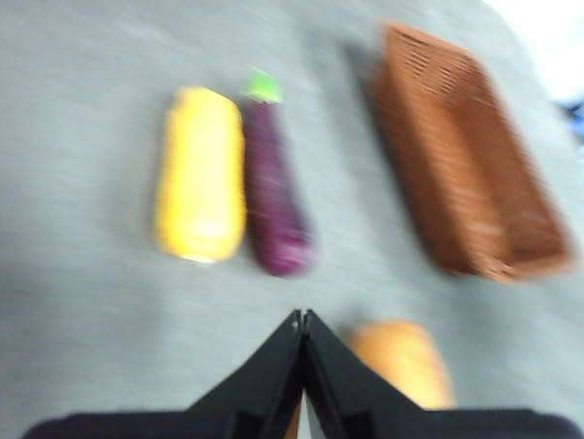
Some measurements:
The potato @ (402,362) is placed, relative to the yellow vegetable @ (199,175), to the right in this shot.
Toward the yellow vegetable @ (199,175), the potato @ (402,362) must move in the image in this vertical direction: up.
